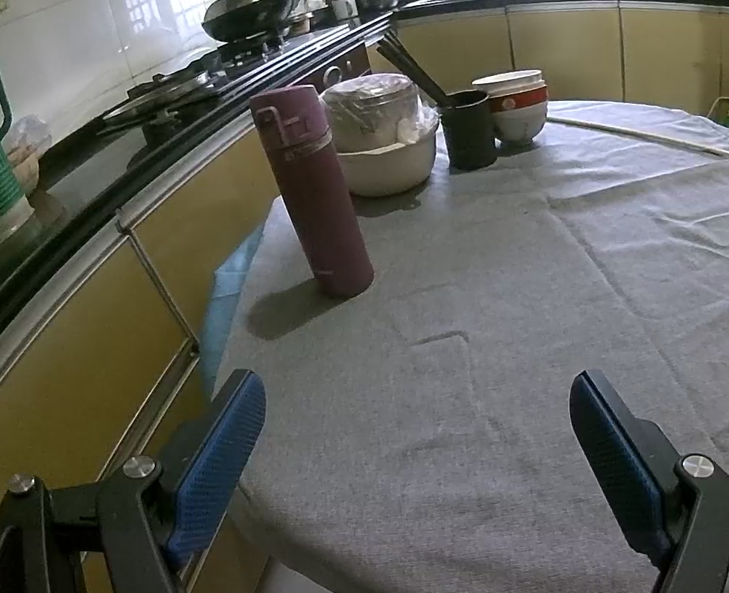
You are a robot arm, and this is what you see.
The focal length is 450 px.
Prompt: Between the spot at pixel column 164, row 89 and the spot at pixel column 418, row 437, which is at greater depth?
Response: the spot at pixel column 164, row 89

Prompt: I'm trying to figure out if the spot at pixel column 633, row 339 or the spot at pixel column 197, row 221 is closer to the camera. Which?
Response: the spot at pixel column 633, row 339

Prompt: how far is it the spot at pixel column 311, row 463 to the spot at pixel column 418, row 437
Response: 3.2 inches

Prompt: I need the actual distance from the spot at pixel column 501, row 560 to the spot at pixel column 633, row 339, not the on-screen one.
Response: 8.1 inches

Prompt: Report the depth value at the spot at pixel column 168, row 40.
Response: 44.5 inches

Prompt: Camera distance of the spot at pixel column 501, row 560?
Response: 8.9 inches

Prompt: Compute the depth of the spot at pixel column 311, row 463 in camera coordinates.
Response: 12.5 inches

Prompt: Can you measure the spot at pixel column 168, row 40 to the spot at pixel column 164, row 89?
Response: 25.8 inches

